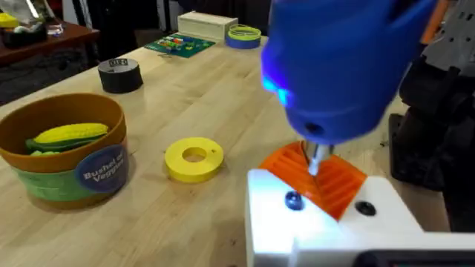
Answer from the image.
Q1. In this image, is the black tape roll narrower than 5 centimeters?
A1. No

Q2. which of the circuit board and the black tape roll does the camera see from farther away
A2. circuit board

